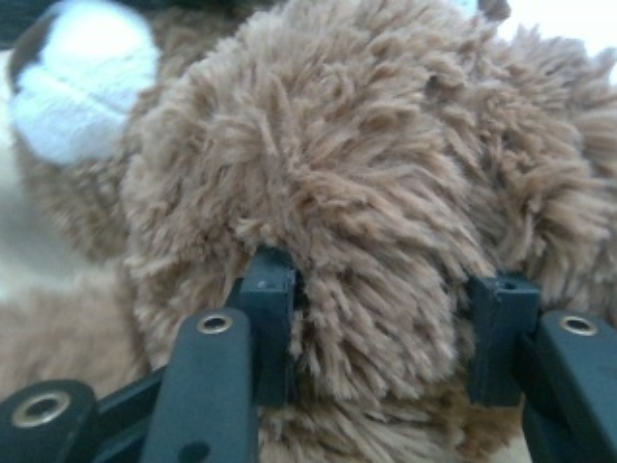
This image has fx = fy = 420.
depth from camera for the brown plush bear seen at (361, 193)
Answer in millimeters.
78 millimeters.
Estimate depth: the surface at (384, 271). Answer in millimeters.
78 millimeters.
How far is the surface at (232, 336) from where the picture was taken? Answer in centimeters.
6.7 centimeters.
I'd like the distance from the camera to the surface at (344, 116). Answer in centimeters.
8.4 centimeters.
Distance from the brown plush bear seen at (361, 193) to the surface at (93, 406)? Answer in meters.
0.054 meters.
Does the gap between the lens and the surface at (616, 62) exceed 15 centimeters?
No.
